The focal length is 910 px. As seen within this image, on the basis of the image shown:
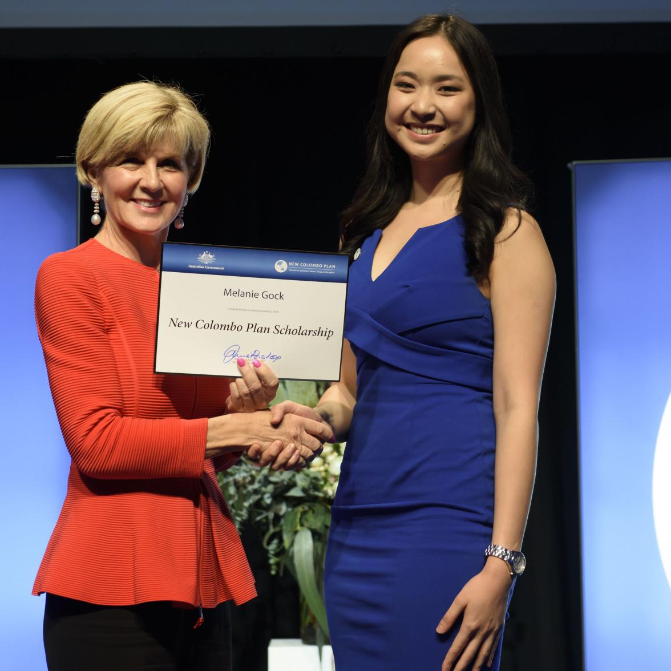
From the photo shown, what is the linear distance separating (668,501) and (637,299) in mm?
731

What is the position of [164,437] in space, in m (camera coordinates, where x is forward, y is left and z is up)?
(1.52, 0.29, -0.17)

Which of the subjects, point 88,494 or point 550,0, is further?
point 550,0

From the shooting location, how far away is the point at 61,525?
5.06 feet

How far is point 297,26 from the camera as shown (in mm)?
3592

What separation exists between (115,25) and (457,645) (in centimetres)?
297

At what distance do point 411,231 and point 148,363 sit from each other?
540mm

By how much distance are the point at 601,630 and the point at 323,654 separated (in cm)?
100

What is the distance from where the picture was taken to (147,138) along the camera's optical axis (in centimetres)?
163

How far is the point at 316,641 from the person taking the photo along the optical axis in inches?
132

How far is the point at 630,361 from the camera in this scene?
333 cm

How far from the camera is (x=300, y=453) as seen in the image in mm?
1681

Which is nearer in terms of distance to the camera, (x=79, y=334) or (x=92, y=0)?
(x=79, y=334)

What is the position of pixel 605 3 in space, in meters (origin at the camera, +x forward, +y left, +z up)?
(3.54, -1.05, 1.29)

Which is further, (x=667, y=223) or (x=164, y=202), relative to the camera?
(x=667, y=223)

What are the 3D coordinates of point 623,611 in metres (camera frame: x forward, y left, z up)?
(3.25, -1.03, -0.99)

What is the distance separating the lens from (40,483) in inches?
126

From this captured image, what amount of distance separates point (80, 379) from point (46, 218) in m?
1.92

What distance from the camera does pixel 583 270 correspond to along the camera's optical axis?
3381 mm

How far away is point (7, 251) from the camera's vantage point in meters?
3.23

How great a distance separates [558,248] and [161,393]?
8.80 feet
